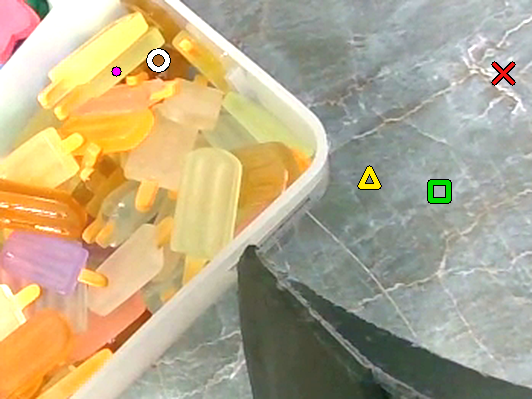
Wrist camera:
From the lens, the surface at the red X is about 0.193 m away.
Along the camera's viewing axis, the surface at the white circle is 0.177 m out.
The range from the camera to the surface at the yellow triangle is 0.195 m.
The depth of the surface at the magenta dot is 0.171 m.
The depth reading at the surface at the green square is 0.193 m.
